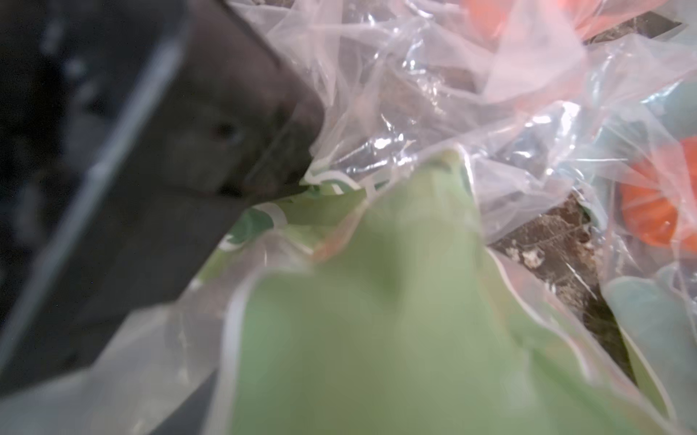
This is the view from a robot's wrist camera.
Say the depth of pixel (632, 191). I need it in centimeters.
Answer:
18 centimeters
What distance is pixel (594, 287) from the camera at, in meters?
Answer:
0.17 meters
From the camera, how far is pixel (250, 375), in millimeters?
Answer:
84 millimeters
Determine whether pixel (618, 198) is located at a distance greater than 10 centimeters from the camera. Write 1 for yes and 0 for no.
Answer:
1
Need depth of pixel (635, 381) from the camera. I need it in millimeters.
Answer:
157 millimeters
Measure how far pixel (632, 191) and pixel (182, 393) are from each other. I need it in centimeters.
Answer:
32 centimeters
